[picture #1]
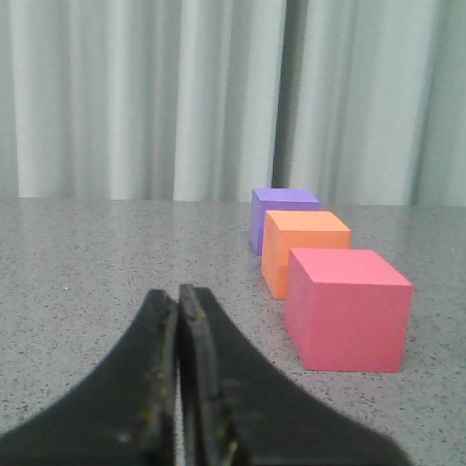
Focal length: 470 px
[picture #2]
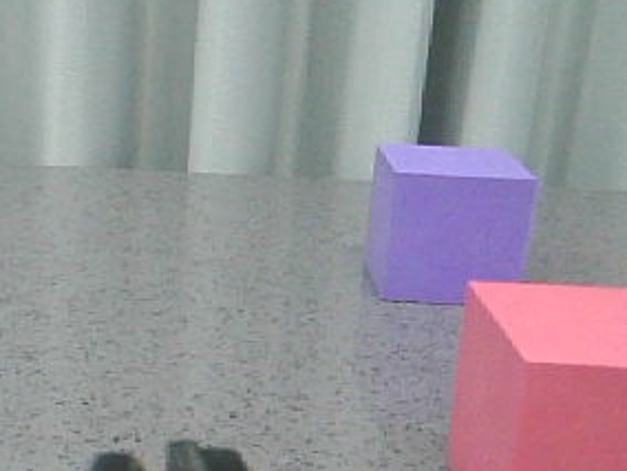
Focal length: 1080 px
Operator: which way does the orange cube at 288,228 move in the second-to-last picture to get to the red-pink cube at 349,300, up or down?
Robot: down
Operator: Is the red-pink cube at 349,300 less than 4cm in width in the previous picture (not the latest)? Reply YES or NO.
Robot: NO
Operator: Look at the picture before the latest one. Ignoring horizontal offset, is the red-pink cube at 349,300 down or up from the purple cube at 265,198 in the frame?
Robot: down
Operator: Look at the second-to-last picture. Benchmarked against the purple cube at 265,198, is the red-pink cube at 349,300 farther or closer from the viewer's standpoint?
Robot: closer
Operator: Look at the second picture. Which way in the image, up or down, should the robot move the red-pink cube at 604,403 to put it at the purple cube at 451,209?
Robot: up
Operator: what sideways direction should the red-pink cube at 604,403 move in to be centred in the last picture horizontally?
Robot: left
